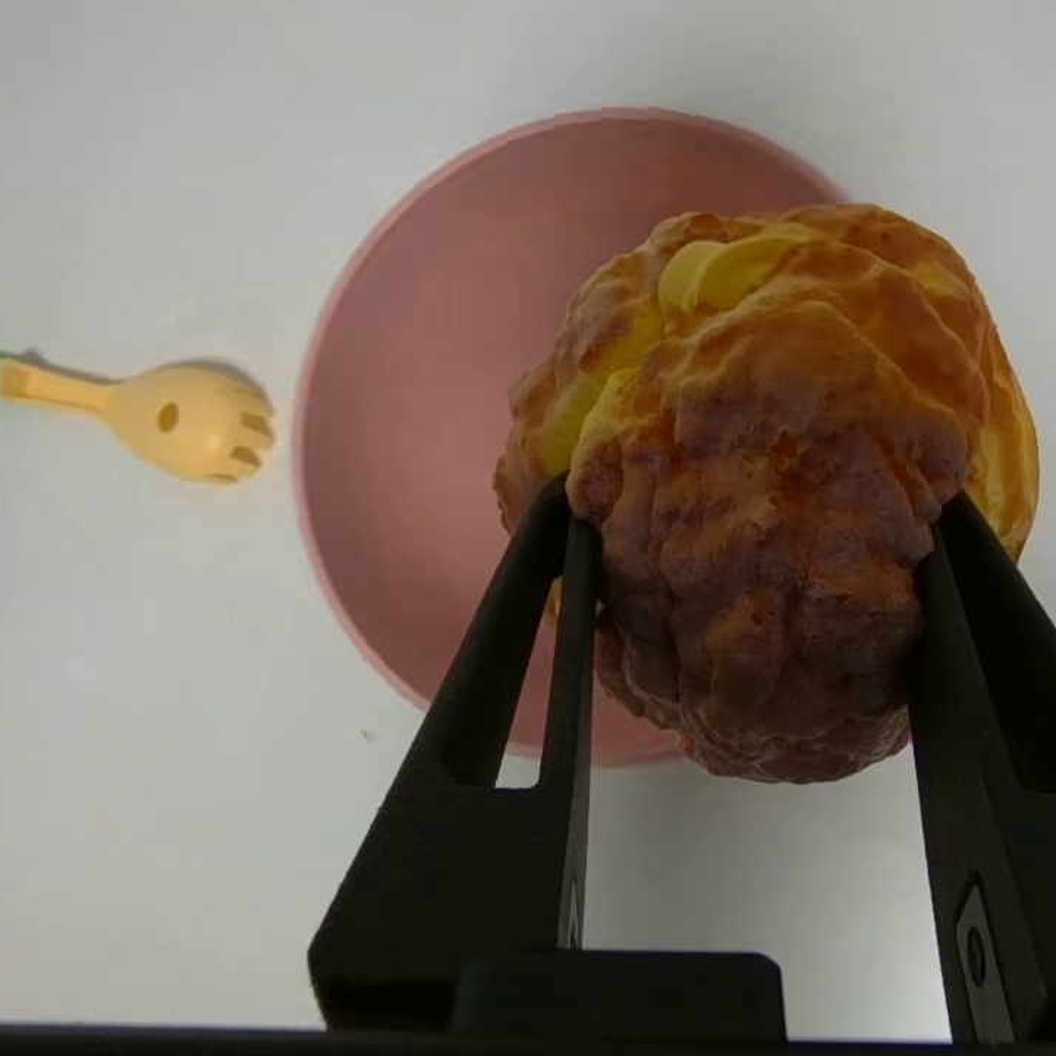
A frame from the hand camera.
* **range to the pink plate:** 25.7 cm.
